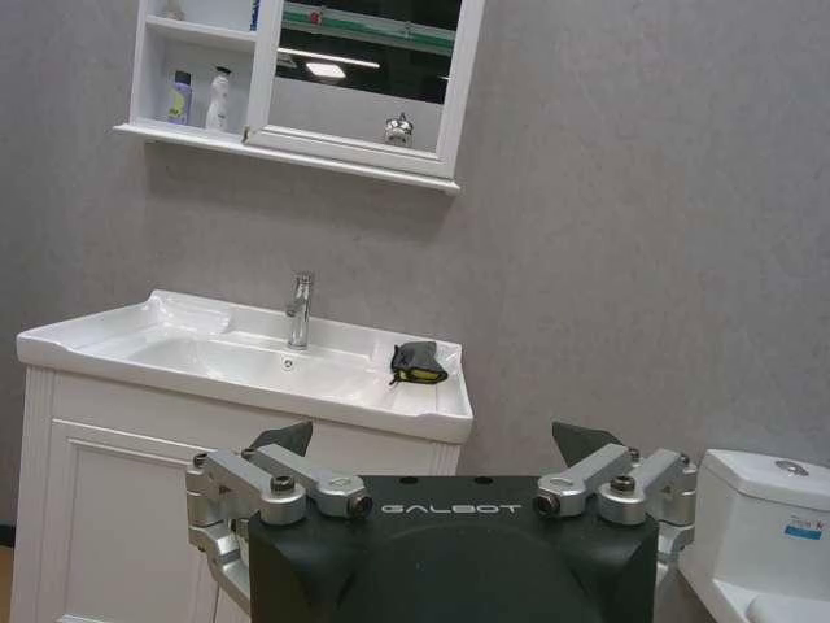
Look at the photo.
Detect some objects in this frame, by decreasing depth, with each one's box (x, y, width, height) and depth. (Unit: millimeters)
- chrome faucet: [285, 271, 29, 79], 1213 mm
- white bathroom cabinet: [115, 0, 369, 195], 1166 mm
- white bottle: [205, 66, 26, 65], 1164 mm
- dark gray cloth: [390, 341, 59, 43], 1159 mm
- purple bottle: [167, 70, 25, 55], 1155 mm
- white toilet: [680, 450, 150, 173], 1131 mm
- white sink: [17, 291, 456, 153], 1126 mm
- white bathroom cabinet: [12, 367, 446, 256], 918 mm

